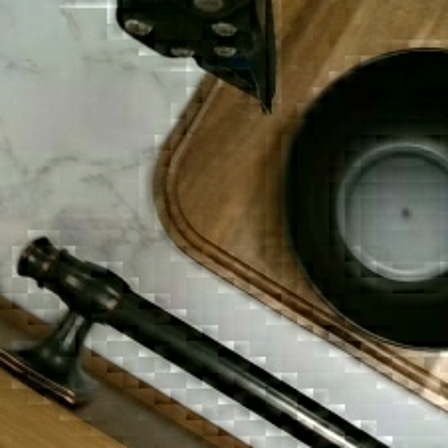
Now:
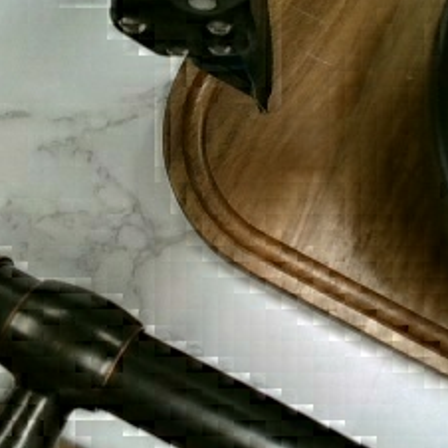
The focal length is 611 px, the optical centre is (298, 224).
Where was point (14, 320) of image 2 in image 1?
[69, 279]
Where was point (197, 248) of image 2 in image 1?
[169, 245]
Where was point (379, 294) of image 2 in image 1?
[271, 279]
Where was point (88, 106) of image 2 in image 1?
[111, 156]
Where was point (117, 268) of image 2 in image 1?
[124, 254]
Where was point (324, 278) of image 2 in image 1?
[240, 268]
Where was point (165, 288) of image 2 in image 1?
[150, 267]
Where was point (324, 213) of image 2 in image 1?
[243, 230]
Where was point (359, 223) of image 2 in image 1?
[264, 237]
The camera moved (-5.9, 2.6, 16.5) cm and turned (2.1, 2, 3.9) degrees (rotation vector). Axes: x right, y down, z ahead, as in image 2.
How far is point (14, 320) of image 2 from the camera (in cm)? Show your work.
Match in image 1: (69, 279)
Lens distortion: small
Without the rotation = (69, 279) rotated by (-2.1, -2, -3.9) degrees = (48, 319)
Shift in x = 48 - 14 = 34 px
Pixels from centre = 48 - 298 = -250 px
Depth = (focal length * move right - pixels from centre * move ahead) / shift = (611 * (-5.9) - (-250) * 16.5) / 34 = (-3604.9 - (-4125)) / 34 = 520.1 / 34 = 15.3 cm
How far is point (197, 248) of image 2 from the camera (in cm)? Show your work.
Match in image 1: (169, 245)
Lens distortion: small
Without the rotation = (169, 245) rotated by (-2.1, -2, -3.9) degrees = (149, 277)
Shift in x = 149 - 197 = -48 px
Pixels from centre = 149 - 298 = -149 px
Depth = (focal length * move right - pixels from centre * move ahead) / shift = (611 * (-5.9) - (-149) * 16.5) / (-48) = (-3604.9 - (-2458.5)) / (-48) = -1146.4 / (-48) = 23.9 cm
